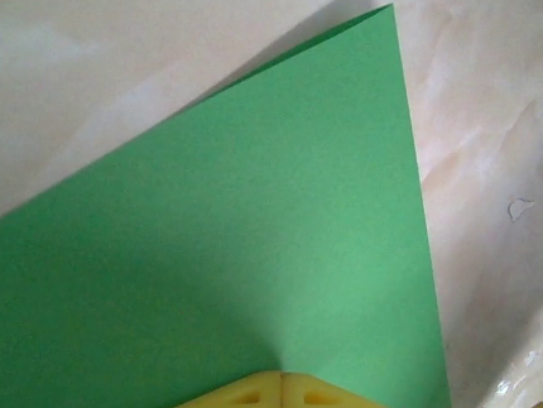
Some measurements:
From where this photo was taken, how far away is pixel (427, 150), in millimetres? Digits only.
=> 106
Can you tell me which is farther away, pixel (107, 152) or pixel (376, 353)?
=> pixel (376, 353)
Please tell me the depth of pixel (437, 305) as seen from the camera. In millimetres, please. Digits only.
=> 122
